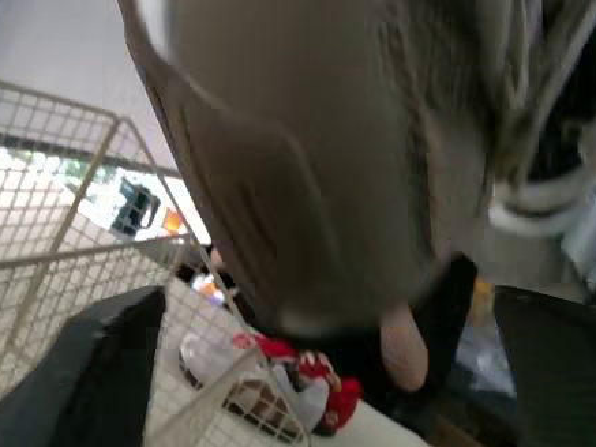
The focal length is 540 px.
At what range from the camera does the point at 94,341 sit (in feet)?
0.236

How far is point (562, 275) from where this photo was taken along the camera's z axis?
282 mm

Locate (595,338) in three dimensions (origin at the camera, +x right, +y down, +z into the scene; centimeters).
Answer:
(4.1, 1.6, 7.6)

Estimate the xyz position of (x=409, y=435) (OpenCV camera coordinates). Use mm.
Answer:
(155, 294, 736)

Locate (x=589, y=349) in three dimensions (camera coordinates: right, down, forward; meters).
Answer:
(0.040, 0.017, 0.074)

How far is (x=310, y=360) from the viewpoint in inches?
23.98

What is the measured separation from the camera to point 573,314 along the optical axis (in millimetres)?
84

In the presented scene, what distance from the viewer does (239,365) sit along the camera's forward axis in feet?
1.123

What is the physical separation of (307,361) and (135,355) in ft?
1.788

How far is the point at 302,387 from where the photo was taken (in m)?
0.553

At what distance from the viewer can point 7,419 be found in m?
0.060

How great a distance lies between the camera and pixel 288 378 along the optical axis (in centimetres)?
54.6

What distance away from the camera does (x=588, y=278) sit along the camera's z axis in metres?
0.284
